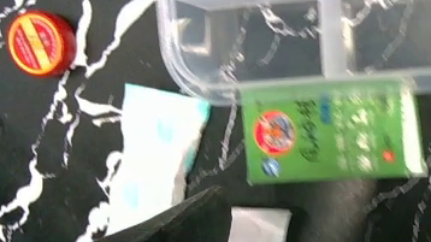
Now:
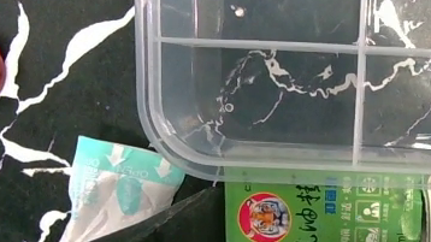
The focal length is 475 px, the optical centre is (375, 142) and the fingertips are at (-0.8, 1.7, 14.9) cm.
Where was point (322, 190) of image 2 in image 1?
[317, 104]
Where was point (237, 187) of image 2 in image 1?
[251, 108]
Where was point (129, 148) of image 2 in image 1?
[164, 94]
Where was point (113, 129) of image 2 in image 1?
[154, 80]
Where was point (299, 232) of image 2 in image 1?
[303, 142]
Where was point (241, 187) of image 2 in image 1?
[254, 108]
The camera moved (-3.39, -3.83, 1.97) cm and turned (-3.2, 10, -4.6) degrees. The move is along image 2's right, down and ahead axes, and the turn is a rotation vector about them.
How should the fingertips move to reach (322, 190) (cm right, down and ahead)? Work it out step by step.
Same point in image 1: (317, 104)
Lens distortion: small
Without the rotation = (317, 104) rotated by (3.2, -10, 4.6) degrees = (234, 67)
Parallax in y = 67 - 190 = -123 px
Pixels from centre = 67 - 142 = -75 px
Depth = (focal length × move down - pixels from centre × move ahead) / parallax = (475 × (-3.83) - (-75) × 1.97) / (-123) = (-1819.25 - (-147.75)) / (-123) = -1671.5 / (-123) = 13.6 cm
Right of the camera = (x - centre x) × depth / focal length = (322 - 375) × 13.6 / 475 = -1.5 cm
Down from the camera = (y - centre y) × depth / focal length = (190 - 142) × 13.6 / 475 = 1.4 cm
From the fingertips = (right, down, depth) - fingertips = (-1.5, 1.4, 13.6) - (-0.8, 1.7, 14.9) = (-0.7, -0.3, -1.3) cm
Between the fingers? maybe
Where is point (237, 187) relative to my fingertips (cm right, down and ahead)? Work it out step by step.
Same point in image 1: (251, 108)
Lens distortion: small
Without the rotation = (251, 108) rotated by (3.2, -10, 4.6) degrees = (161, 64)
Parallax in y = 64 - 187 = -123 px
Pixels from centre = 64 - 142 = -78 px
Depth = (focal length × move down - pixels from centre × move ahead) / parallax = (475 × (-3.83) - (-78) × 1.97) / (-123) = (-1819.25 - (-153.66)) / (-123) = -1665.59 / (-123) = 13.5 cm
Right of the camera = (x - centre x) × depth / focal length = (237 - 375) × 13.5 / 475 = -3.9 cm
Down from the camera = (y - centre y) × depth / focal length = (187 - 142) × 13.5 / 475 = 1.3 cm
From the fingertips = (right, down, depth) - fingertips = (-3.9, 1.3, 13.5) - (-0.8, 1.7, 14.9) = (-3.1, -0.4, -1.4) cm
Between the fingers? maybe
